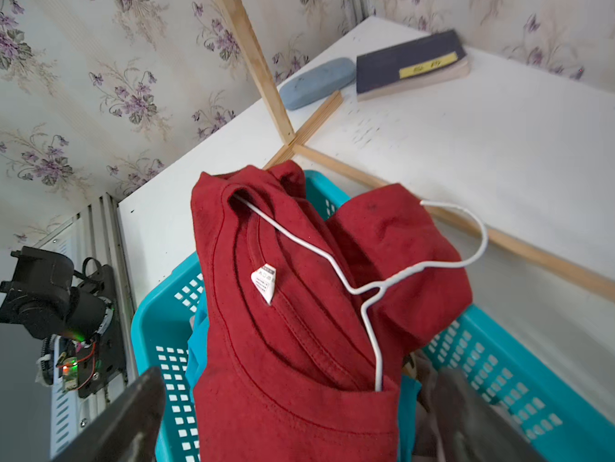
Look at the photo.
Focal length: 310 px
If you stood in front of the camera facing into its lens, which hand would be on the side of the teal basket at column 582, row 444: right or left?
Answer:
Left.
For the quickest grab of the teal basket at column 582, row 444, should the gripper parked at the left or right edge of the picture be used?
Answer:
Right.
